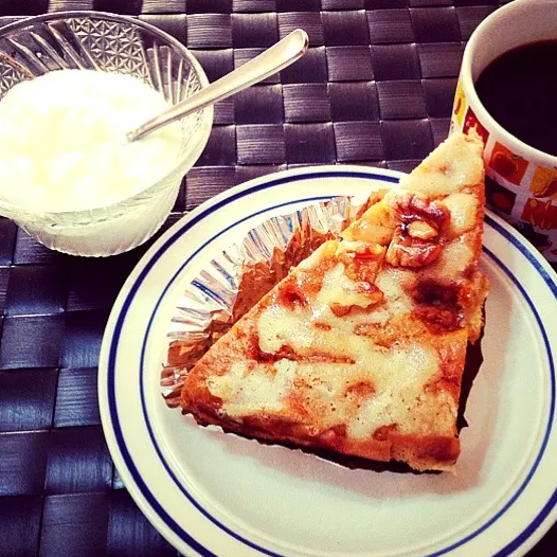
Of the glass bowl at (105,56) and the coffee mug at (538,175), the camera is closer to the coffee mug.
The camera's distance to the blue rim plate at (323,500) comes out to 36.9 cm.
